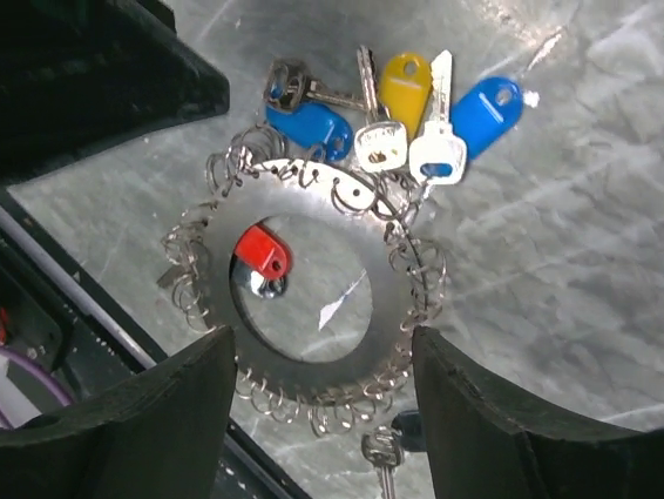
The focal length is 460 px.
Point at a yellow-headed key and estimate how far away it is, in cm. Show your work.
Location: (406, 76)
Opposite edges: (379, 88), (427, 100)
Size in the image = √((427 - 379)² + (100 - 88)²) = 49 px
Real size ≈ 2.2 cm
Depth = focal length · real size / size in the image = 460 · 2.2 / 49 = 20.7 cm
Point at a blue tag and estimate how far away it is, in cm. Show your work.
Location: (489, 110)
Opposite edges: (468, 93), (503, 134)
Size in the image = √((503 - 468)² + (134 - 93)²) = 54 px
Real size ≈ 2.2 cm
Depth = focal length · real size / size in the image = 460 · 2.2 / 54 = 18.7 cm
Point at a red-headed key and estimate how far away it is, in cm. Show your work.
Location: (261, 249)
Opposite edges: (241, 236), (287, 271)
Size in the image = √((287 - 241)² + (271 - 236)²) = 58 px
Real size ≈ 3.3 cm
Depth = focal length · real size / size in the image = 460 · 3.3 / 58 = 26.2 cm
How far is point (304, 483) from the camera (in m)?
0.298
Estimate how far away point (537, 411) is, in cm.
8.0
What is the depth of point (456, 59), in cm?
18.8
